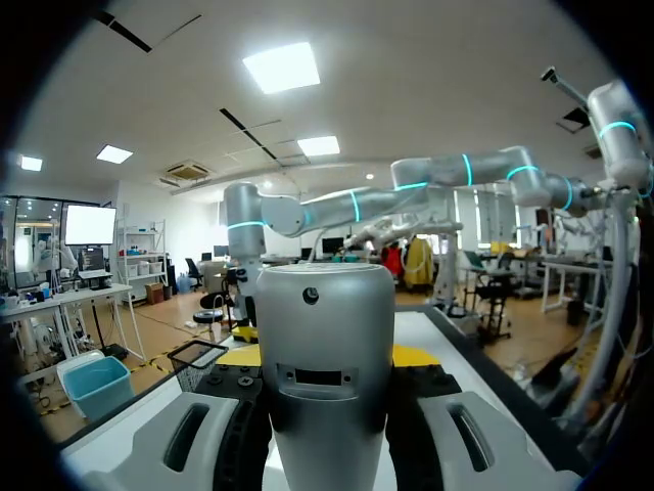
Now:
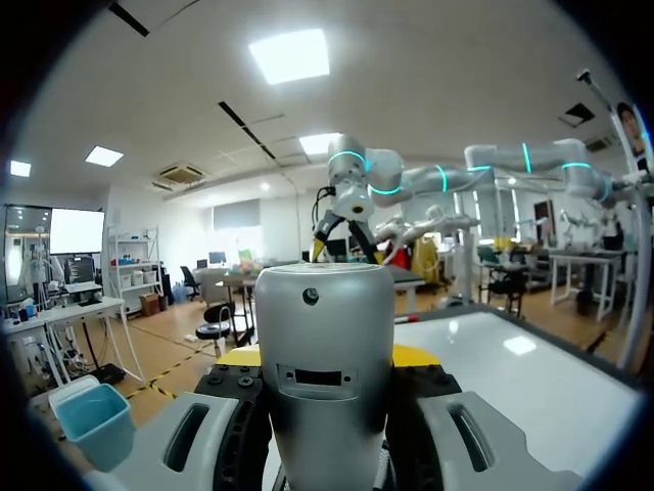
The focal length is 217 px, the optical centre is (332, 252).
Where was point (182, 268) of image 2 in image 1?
[187, 260]
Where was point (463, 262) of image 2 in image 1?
[448, 266]
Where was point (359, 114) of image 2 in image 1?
[353, 119]
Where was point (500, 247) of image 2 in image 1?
[496, 251]
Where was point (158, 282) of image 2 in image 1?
[164, 273]
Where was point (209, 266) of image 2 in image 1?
[214, 259]
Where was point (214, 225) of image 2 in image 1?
[219, 220]
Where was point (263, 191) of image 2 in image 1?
[266, 189]
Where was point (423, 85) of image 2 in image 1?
[413, 91]
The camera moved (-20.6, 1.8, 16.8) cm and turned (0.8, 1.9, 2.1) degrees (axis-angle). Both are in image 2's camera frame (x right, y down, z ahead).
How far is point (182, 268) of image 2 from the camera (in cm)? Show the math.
Match in image 1: (187, 260)
Lens distortion: too large to triangulate
Estimated depth: about 416.5 cm
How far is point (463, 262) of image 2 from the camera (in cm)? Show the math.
Match in image 1: (448, 266)
Lens distortion: too large to triangulate
Estimated depth: about 200.6 cm
